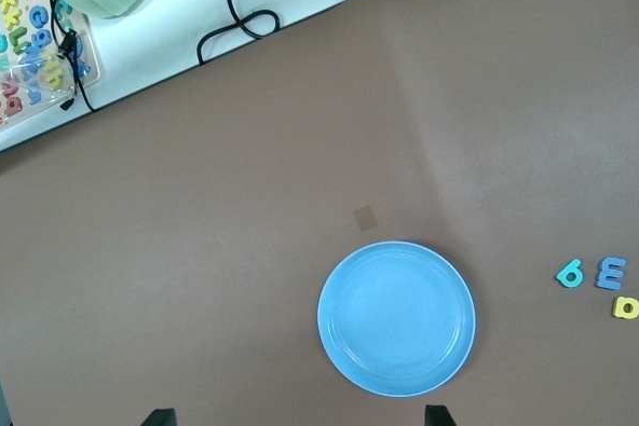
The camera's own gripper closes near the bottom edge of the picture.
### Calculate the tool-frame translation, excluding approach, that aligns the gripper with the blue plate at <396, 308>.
right by 9.7 cm; down by 3.8 cm

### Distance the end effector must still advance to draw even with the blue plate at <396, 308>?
37.8 cm

